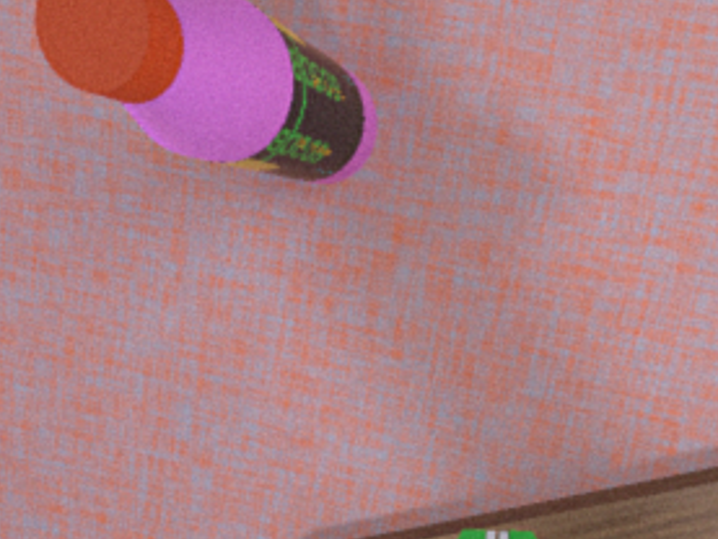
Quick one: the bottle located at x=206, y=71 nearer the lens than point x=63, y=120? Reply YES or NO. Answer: YES
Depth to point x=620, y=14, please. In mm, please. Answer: 250 mm
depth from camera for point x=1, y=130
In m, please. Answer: 0.358 m
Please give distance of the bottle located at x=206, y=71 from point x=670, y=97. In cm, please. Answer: 16.9 cm
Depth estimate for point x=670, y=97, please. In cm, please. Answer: 24.4 cm
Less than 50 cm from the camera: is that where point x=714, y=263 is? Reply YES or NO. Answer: YES
